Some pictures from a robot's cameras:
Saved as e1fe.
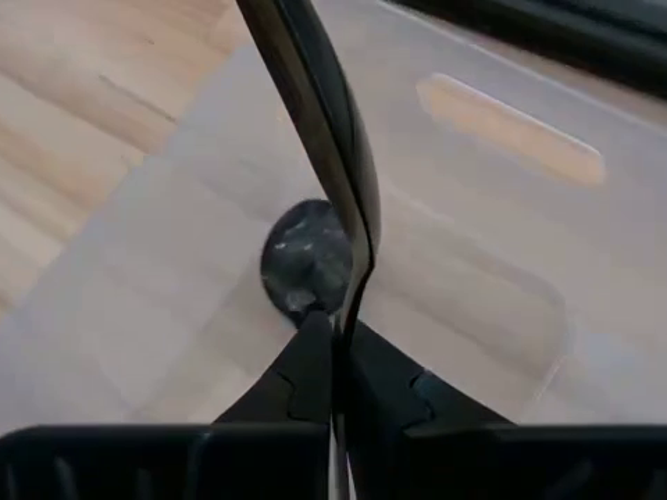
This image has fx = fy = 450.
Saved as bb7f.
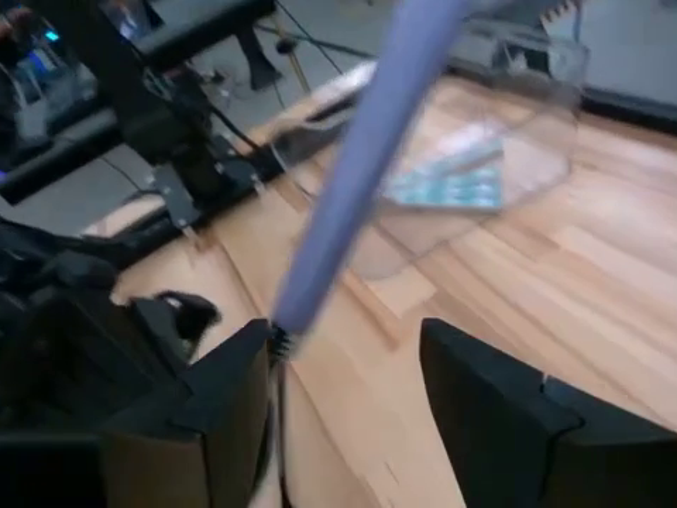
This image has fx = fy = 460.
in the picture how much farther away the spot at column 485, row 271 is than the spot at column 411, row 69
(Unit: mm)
289mm
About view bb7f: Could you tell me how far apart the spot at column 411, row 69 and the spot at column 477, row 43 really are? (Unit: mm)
567mm
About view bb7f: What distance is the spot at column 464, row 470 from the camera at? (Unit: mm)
86mm
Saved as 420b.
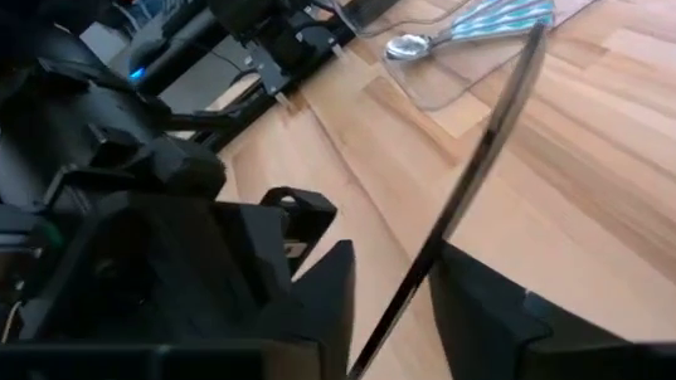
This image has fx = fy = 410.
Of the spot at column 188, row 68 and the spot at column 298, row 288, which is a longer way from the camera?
the spot at column 188, row 68
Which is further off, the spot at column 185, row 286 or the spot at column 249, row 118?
the spot at column 249, row 118
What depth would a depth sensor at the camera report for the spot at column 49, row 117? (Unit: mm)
146mm
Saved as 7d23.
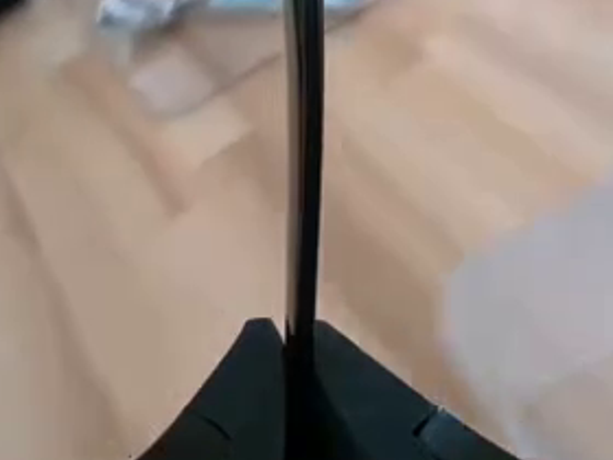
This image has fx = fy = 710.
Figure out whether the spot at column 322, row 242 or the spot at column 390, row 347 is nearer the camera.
the spot at column 390, row 347
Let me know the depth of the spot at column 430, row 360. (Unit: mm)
288mm
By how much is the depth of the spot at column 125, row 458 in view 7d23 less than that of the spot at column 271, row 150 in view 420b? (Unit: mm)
251mm
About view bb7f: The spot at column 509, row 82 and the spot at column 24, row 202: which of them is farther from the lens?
the spot at column 24, row 202
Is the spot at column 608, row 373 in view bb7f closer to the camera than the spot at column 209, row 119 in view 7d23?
yes
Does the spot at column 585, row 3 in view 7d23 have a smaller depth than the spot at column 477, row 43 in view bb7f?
yes
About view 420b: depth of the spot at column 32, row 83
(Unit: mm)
155mm
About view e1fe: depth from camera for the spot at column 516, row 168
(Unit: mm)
199mm
